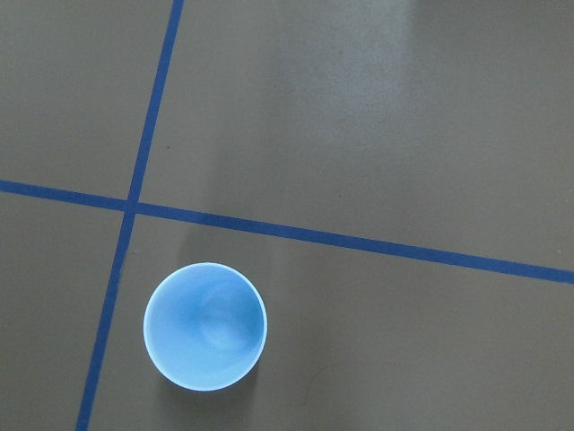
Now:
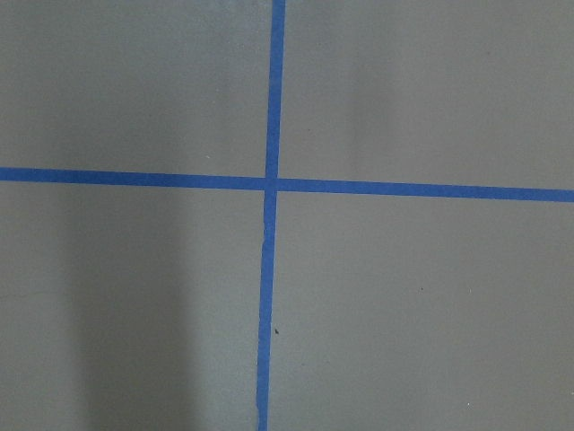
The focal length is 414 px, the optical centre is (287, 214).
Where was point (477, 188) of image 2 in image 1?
out of view
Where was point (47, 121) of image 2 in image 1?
[463, 198]
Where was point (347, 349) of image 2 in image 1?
out of view
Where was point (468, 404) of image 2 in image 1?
out of view
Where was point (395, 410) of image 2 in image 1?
out of view
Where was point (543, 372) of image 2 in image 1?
out of view
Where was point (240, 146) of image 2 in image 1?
out of view
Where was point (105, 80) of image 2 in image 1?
[528, 168]
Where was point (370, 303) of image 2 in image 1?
out of view
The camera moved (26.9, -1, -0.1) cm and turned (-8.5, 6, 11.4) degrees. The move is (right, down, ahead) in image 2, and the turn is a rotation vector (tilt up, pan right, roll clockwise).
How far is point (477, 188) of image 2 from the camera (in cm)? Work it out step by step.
Match in image 1: out of view, so can't triangulate
Depth ≈ 34.6 cm
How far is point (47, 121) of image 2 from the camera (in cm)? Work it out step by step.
Match in image 1: (463, 198)
Lens distortion: small
With the camera's turn undone = (463, 198) rotated by (8.5, -6, -11.4) degrees = (405, 108)
Parallax in x = 405 − 47 = 358 px
Pixels from centre = 405 − 287 = 118 px
Depth = (focal length × move right − pixels from centre × move ahead) / parallax = (414 × 26.9 − 118 × (-0.1)) / 358 = (11136.6 − (-11.8)) / 358 = 11148.4 / 358 = 31.1 cm
